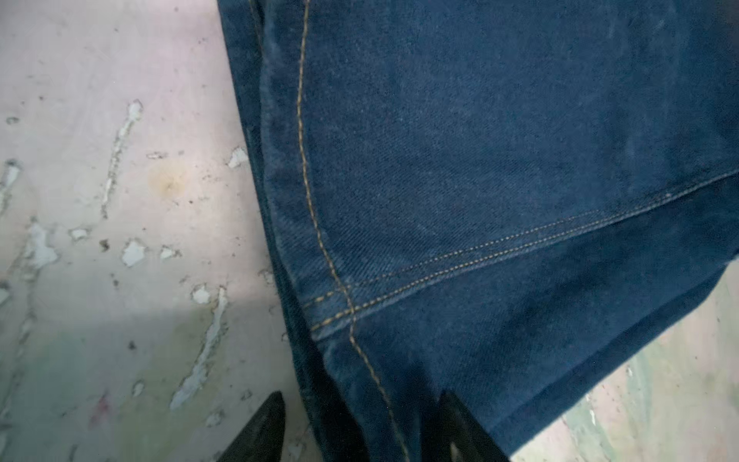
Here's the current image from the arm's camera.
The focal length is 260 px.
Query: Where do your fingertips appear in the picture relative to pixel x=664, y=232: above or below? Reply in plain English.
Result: The fingertips appear below pixel x=664, y=232 in the picture.
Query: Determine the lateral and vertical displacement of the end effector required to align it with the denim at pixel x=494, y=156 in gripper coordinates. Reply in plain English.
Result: Shift 0.060 m right and 0.068 m up.
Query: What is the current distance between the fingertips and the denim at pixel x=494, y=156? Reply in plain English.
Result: Something like 0.108 m.
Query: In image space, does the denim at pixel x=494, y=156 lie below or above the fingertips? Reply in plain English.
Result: In the image, the denim at pixel x=494, y=156 is above the fingertips.
